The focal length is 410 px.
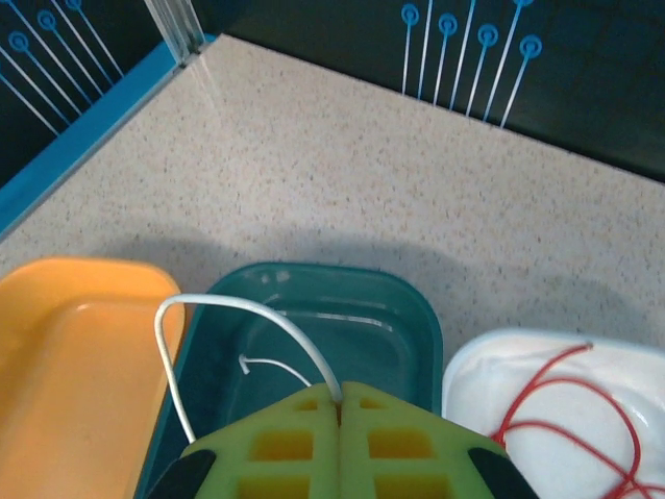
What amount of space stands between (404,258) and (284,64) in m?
0.293

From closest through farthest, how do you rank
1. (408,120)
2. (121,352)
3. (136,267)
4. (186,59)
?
1. (136,267)
2. (121,352)
3. (408,120)
4. (186,59)

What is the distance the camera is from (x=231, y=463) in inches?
2.36

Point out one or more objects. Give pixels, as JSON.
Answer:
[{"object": "white cable", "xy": [161, 320]}]

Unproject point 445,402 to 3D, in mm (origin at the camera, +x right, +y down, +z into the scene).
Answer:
(65, 88, 232)

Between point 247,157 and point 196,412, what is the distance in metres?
0.253

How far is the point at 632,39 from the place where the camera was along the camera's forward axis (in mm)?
293

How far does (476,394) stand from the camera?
0.926 feet

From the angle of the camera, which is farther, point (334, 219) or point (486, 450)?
point (334, 219)

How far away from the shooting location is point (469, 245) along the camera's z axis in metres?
0.350

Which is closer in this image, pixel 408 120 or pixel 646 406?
pixel 646 406

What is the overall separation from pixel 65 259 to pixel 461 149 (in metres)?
0.356

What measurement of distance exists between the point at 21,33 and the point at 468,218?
47.4 cm

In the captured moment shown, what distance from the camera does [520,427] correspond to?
10.83 inches

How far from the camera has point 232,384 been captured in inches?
12.11

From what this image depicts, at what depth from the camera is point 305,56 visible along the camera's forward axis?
483 millimetres

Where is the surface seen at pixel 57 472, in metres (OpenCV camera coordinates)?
(-0.200, 0.162, 0.293)

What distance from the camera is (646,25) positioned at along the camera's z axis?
0.930 feet
